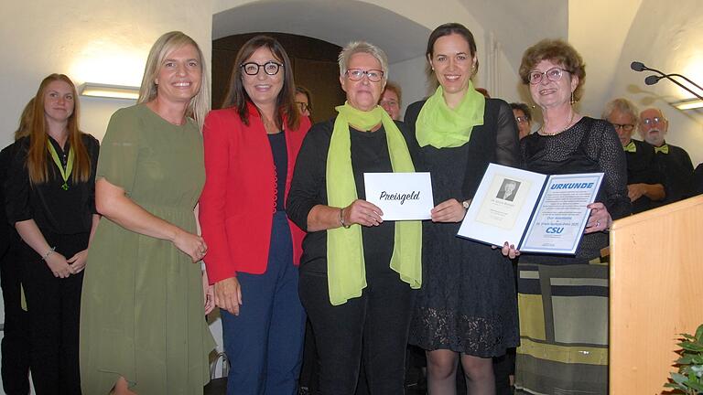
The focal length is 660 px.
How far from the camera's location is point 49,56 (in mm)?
4598

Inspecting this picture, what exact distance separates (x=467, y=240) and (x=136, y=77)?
3.25 meters

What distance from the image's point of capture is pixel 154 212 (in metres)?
2.43

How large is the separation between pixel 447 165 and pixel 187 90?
105 cm

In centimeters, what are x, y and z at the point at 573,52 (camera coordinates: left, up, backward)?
(-91, 60, -272)

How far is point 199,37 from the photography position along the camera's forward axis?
16.6ft

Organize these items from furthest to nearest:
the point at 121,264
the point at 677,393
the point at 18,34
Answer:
1. the point at 18,34
2. the point at 121,264
3. the point at 677,393

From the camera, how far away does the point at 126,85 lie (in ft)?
15.9

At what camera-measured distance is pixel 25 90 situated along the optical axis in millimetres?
4547

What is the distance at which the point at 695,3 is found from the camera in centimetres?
567

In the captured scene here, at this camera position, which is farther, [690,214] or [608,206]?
[608,206]

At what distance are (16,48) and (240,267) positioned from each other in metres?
3.00

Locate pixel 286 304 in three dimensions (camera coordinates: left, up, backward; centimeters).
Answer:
(26, -42, -261)

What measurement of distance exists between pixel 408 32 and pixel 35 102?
11.7 ft

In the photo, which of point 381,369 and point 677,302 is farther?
point 381,369

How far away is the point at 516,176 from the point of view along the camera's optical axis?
2.51 m

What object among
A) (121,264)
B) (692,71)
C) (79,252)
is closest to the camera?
(121,264)

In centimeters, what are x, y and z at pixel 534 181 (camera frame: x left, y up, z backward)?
(-69, 6, -250)

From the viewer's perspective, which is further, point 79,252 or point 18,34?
point 18,34

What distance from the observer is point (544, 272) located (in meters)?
2.62

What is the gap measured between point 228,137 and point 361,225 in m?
0.61

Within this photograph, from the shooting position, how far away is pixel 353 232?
7.97ft

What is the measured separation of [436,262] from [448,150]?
45 cm
